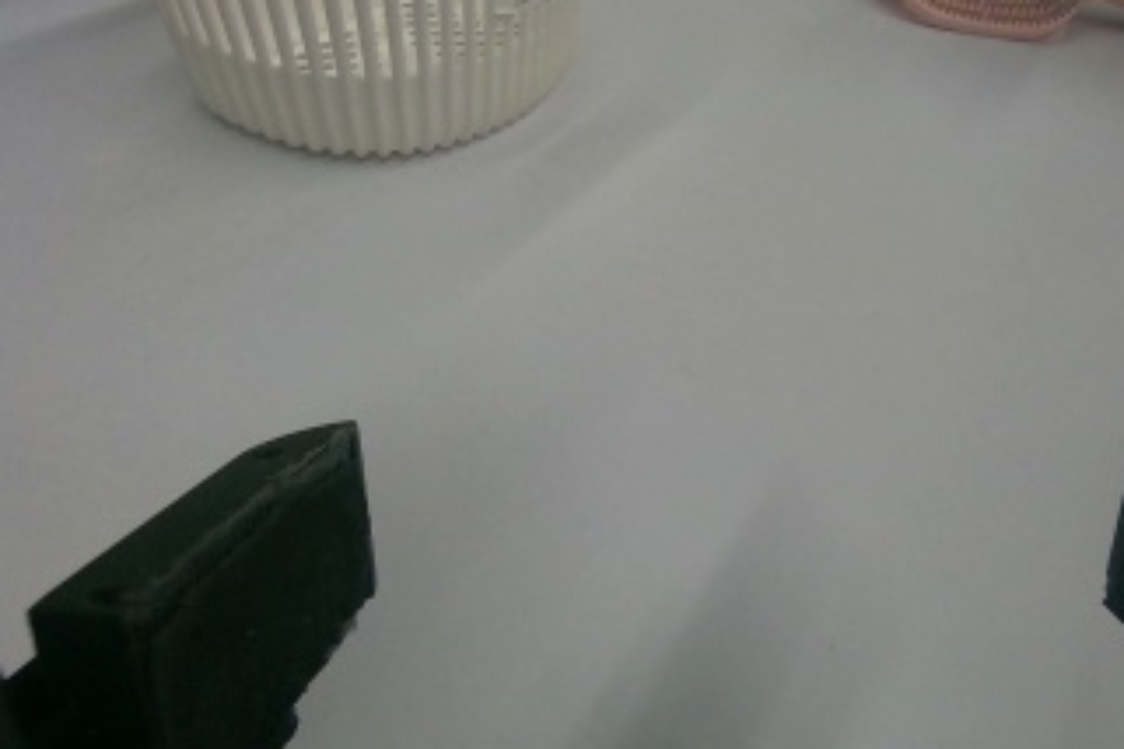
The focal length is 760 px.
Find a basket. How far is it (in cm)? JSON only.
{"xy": [369, 68], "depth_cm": 22.9}
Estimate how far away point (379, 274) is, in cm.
22.6
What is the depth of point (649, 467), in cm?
19.9
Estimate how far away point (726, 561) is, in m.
0.18
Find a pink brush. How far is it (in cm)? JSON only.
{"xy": [1031, 12], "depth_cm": 41.4}
